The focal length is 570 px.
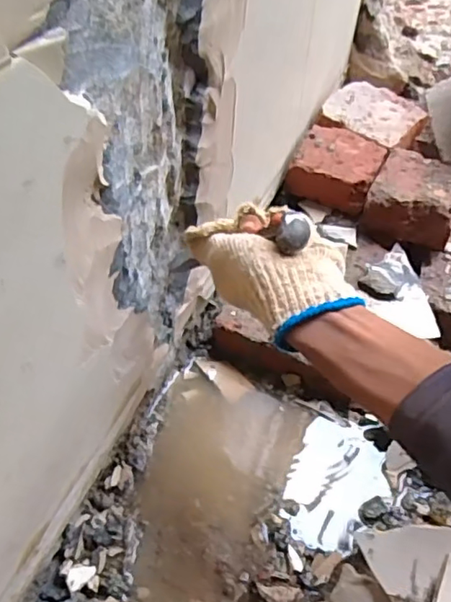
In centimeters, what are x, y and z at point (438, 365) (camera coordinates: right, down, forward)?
(12.0, 3.6, 31.8)

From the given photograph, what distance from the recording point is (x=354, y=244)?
675mm

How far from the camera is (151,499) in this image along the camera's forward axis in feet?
1.656

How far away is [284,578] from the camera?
17.93 inches

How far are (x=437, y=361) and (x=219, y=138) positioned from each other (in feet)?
0.852

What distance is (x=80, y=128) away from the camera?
28.7cm

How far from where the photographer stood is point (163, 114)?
40.3cm

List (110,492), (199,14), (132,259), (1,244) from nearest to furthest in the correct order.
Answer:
(1,244) → (199,14) → (132,259) → (110,492)

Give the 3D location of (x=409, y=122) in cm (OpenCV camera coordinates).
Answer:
(24.1, -23.3, 74.6)

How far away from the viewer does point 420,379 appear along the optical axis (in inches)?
12.31

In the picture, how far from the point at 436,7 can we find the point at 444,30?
115 millimetres

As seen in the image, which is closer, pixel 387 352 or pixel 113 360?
pixel 387 352

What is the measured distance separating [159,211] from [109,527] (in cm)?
26.2

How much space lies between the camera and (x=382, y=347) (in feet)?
1.087

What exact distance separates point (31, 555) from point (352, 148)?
568mm

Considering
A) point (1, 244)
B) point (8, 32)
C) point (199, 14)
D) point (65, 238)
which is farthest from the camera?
point (199, 14)

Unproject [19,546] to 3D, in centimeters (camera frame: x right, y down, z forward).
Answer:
(-13.2, 15.8, 36.5)

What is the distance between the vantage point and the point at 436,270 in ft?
2.155

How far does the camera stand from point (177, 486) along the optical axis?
0.514m

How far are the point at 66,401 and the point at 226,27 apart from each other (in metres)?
0.288

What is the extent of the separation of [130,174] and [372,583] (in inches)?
13.79

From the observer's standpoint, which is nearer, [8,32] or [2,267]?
[8,32]

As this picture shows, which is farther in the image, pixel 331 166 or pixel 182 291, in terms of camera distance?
pixel 331 166
